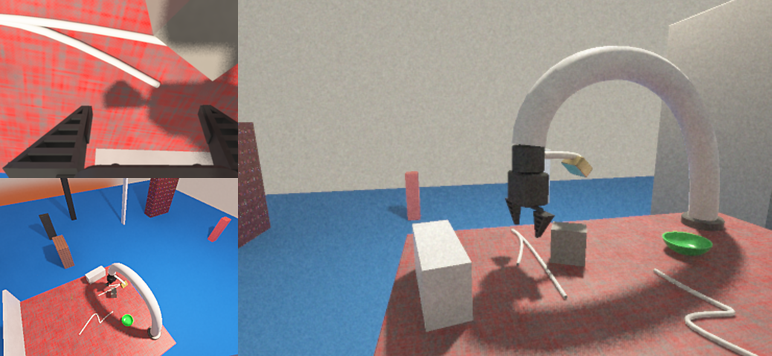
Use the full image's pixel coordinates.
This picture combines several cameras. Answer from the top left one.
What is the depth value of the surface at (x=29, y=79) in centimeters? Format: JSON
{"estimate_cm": 20.4}

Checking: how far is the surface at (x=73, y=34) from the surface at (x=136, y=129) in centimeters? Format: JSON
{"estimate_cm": 13.1}

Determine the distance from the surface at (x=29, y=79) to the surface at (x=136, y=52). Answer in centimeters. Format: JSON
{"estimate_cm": 9.7}

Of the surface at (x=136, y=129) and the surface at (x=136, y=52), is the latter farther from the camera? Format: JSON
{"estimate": false}

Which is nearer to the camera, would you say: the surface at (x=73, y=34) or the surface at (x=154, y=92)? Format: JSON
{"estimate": "surface at (x=73, y=34)"}

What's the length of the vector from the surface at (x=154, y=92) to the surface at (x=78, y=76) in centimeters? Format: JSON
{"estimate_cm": 7.2}

